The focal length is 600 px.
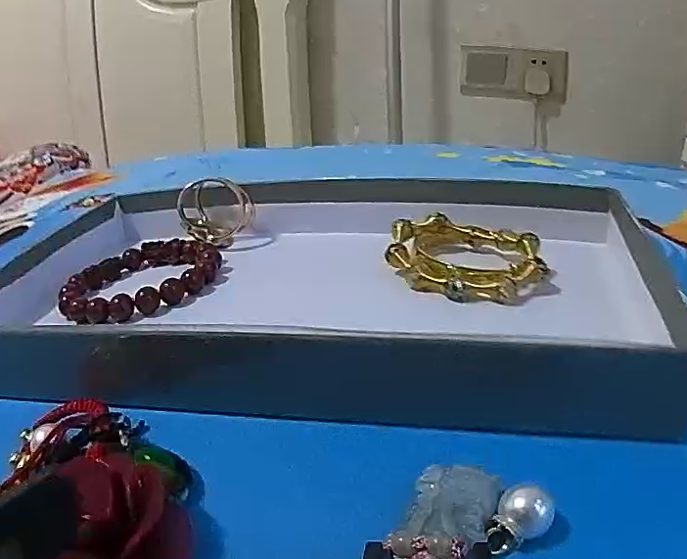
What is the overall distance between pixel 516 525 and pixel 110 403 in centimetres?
14.2

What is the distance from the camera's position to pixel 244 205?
331 mm

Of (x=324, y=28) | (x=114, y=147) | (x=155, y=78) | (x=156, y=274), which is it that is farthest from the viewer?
(x=114, y=147)

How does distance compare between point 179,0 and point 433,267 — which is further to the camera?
point 179,0

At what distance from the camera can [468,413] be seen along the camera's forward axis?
0.545 ft

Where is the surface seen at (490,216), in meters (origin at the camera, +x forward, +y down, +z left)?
(0.308, -0.034, -0.075)

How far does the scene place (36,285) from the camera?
11.19 inches

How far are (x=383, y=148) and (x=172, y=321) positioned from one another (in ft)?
1.155

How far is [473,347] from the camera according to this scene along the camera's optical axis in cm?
15.6

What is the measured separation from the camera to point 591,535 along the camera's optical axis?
127 millimetres

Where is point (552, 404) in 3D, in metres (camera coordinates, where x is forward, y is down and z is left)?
(0.158, 0.034, -0.058)

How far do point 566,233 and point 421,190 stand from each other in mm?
78

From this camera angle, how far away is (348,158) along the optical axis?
1.744ft

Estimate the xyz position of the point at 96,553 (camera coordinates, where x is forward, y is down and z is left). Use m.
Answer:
(0.118, 0.058, 0.058)

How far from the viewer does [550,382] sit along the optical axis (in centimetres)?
15.6

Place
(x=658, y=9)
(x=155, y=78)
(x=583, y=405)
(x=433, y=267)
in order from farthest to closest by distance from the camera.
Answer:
1. (x=155, y=78)
2. (x=658, y=9)
3. (x=433, y=267)
4. (x=583, y=405)

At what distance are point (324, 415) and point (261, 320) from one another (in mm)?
76

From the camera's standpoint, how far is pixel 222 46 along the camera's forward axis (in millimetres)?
1024

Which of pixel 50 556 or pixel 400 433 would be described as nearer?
pixel 50 556

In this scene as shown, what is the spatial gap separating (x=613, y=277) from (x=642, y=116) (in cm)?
79.0

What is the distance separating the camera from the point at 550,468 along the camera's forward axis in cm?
15.1

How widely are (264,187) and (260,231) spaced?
0.025 m
